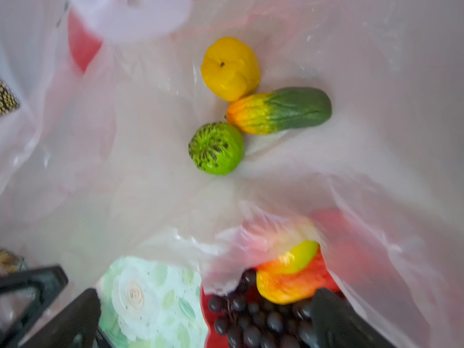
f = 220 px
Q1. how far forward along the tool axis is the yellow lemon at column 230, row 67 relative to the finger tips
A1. 23.7 centimeters

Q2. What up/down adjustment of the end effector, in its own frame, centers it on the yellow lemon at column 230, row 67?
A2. Up by 7.5 centimeters

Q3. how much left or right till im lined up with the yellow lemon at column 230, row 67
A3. Right by 2.8 centimeters

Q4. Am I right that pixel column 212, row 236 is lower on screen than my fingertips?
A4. No

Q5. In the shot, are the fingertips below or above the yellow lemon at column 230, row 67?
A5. Below

